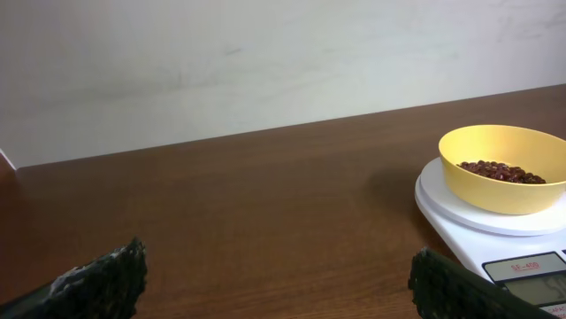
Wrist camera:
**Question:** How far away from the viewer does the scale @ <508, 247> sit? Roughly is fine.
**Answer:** Approximately 262 millimetres.

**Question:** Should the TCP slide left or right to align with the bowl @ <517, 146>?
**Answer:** I'd say right.

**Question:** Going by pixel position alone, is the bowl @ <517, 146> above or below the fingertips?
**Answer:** In the photo, the bowl @ <517, 146> is above the fingertips.

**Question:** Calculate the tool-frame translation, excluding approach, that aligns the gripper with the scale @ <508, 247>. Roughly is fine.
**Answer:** The gripper should go 208 millimetres to the right and 115 millimetres down.

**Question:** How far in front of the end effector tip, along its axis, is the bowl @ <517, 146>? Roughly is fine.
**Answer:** Still 226 millimetres.

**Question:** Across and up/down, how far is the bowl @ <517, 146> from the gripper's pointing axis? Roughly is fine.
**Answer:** To line the gripper up with the bowl @ <517, 146> in its own frame, it should move 266 millimetres to the right and 56 millimetres down.

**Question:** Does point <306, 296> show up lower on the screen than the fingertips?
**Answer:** Yes.

